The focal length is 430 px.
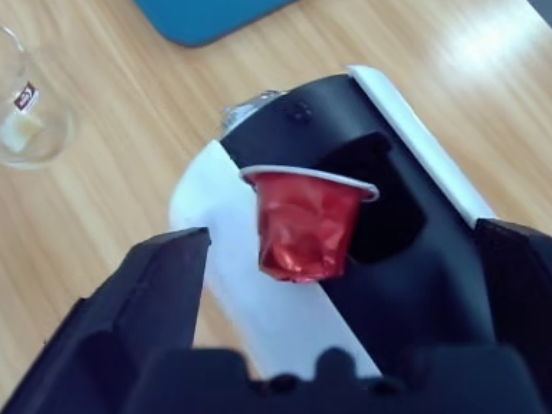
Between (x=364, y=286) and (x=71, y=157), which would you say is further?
(x=71, y=157)

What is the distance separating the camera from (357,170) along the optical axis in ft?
0.430

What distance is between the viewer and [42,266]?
339 mm

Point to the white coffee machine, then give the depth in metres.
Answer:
[295, 316], 0.122 metres

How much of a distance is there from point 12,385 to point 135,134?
0.206 metres

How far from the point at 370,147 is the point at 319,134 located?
1.6 cm

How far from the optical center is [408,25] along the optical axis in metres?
0.418

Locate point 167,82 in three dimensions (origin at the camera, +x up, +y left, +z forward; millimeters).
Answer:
(105, 91, 394)

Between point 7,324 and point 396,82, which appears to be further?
point 396,82

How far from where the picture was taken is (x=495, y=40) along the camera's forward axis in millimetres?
413

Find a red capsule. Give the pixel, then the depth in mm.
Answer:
[305, 227], 112 mm

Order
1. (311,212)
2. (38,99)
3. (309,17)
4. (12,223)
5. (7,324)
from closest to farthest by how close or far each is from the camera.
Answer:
(311,212) → (7,324) → (12,223) → (38,99) → (309,17)

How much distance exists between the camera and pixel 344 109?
0.138m

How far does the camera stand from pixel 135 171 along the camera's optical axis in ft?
1.199

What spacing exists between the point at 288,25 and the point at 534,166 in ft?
0.855

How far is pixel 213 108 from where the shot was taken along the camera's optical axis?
385mm

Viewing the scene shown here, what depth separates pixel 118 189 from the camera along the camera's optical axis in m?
0.360

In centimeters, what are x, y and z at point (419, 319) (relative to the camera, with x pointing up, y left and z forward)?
(-3.1, -4.0, 11.3)

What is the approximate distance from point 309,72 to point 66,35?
0.211 m
